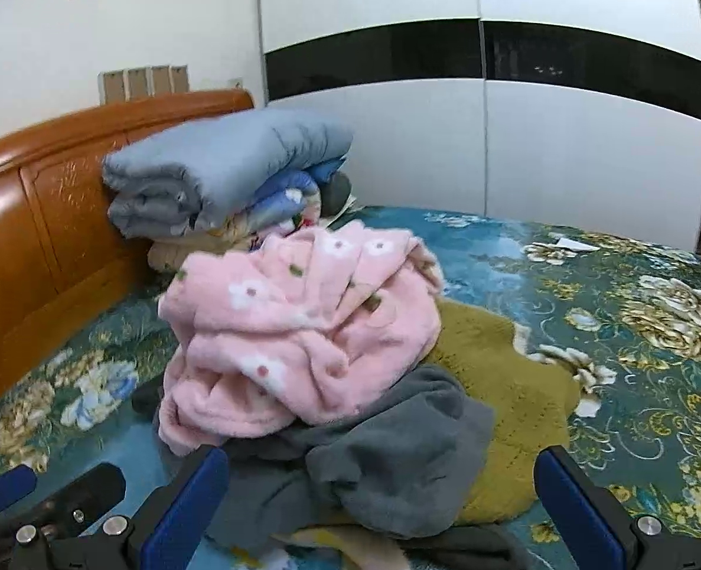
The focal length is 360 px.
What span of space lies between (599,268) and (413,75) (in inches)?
40.92

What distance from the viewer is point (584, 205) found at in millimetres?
1178

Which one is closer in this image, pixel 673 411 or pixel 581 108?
pixel 673 411

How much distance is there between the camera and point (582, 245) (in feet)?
3.044

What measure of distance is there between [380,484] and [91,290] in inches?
39.50

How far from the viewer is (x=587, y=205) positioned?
1168mm

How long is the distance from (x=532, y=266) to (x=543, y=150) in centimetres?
64.1

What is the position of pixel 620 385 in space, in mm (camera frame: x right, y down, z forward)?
(385, 129, 401)

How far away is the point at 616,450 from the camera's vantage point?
30.9cm

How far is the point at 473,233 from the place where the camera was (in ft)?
3.969

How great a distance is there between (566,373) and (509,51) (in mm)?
1278

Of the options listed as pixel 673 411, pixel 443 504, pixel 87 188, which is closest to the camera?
pixel 443 504

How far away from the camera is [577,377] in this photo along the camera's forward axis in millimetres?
446

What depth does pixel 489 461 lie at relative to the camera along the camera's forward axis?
1.023 feet

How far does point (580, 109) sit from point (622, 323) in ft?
3.214

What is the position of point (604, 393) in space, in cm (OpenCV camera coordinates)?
(35.1, 13.8, 39.8)

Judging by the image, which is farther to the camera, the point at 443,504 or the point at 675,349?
the point at 675,349

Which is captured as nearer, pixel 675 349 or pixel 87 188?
pixel 675 349

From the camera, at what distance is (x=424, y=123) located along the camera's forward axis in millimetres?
1363

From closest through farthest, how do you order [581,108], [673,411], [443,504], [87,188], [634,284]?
[443,504] → [673,411] → [634,284] → [87,188] → [581,108]

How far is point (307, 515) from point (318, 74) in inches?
65.90

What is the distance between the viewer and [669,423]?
0.305 m

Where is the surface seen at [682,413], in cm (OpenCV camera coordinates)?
(43.9, 14.9, 30.7)
